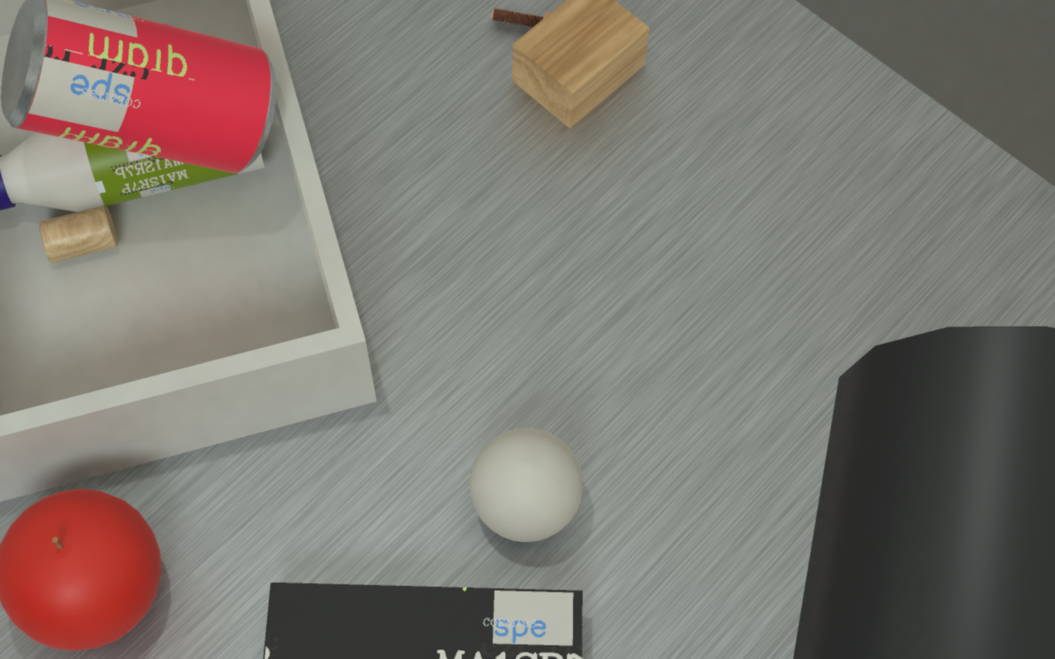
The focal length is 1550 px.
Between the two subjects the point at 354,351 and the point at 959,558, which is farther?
the point at 354,351

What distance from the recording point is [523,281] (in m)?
0.858

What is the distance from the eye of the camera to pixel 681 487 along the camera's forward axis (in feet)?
2.648

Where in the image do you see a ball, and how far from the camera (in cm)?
(526,484), 74.8 cm

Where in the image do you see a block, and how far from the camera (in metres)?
[579, 56], 0.881 metres

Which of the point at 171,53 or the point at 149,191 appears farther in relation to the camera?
the point at 149,191

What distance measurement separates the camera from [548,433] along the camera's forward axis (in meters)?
0.772

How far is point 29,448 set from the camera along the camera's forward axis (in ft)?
2.472

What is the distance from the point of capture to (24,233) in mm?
863

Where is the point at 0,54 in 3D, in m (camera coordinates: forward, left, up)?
(0.914, 0.310, 0.162)

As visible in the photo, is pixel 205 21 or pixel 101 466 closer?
pixel 101 466

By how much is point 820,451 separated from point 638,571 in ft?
0.387

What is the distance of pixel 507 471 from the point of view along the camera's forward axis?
29.56 inches

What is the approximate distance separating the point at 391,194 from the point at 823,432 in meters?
0.275

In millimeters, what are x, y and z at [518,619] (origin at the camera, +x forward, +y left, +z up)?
(746, 4, -140)

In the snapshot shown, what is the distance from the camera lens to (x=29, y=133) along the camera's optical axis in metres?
0.891

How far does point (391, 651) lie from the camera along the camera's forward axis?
2.422ft

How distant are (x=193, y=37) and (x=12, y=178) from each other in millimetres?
140

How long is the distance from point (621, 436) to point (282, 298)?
200 millimetres
